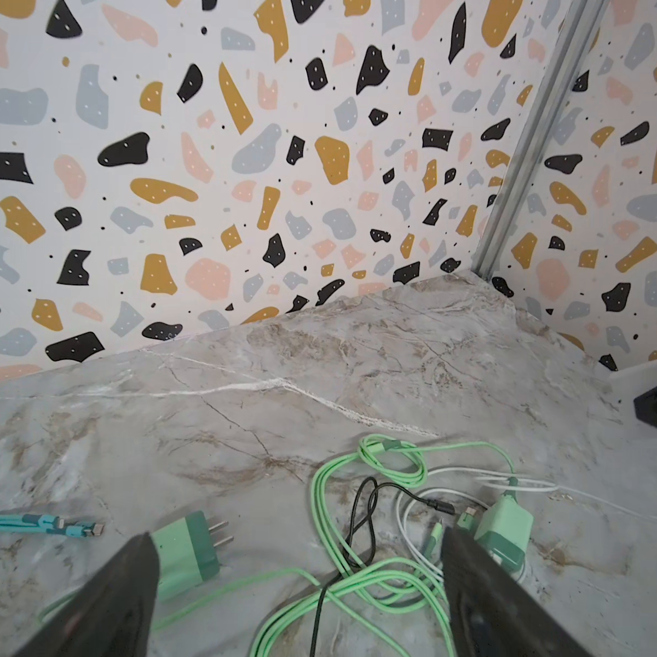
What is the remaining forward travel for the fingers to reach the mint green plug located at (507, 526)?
12 centimetres
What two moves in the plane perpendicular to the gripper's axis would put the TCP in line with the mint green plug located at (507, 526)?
right: 15 centimetres, down: 15 centimetres
